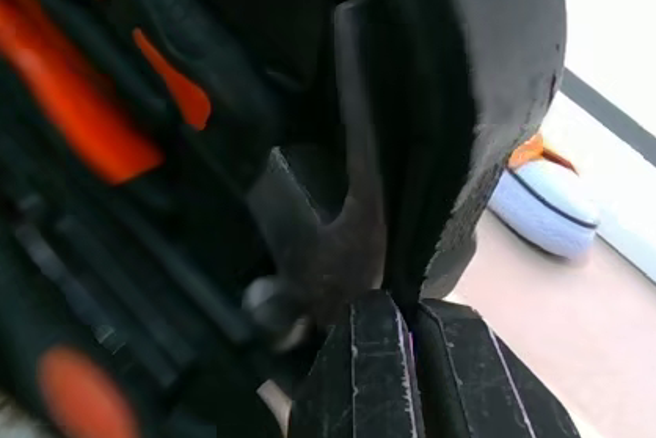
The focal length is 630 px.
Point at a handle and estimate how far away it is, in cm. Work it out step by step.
Position in the image: (61, 374)
Endpoints: (26, 402), (97, 348)
Apparent size = √((97 − 26)² + (402 − 348)²) = 89 px
Real size ≈ 1.6 cm
Depth = focal length × real size / apparent size = 630 × 1.6 / 89 = 11.3 cm
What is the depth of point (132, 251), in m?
0.152
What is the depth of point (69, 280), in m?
0.143
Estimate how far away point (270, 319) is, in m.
0.141
